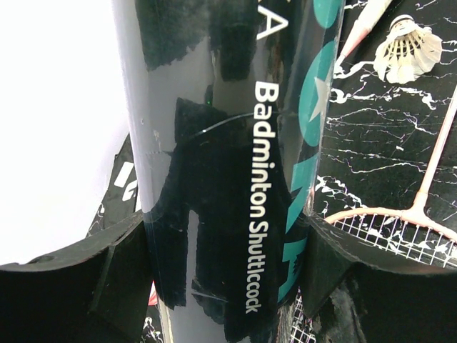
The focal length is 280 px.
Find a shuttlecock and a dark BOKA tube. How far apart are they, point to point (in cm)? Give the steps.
Shuttlecock: at (410, 51), depth ≈ 32.7 cm
Dark BOKA tube: at (227, 78), depth ≈ 7.0 cm
Gap in the image plane ≈ 24.7 cm
Depth gap = 32.7 - 7.0 = 25.7 cm
Distance = √(gap in the image plane² + depth gap²) = √(24.7² + 25.7²) = 35.6 cm
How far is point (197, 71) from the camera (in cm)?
7.0
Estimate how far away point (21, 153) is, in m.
0.555
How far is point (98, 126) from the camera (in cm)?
65.8
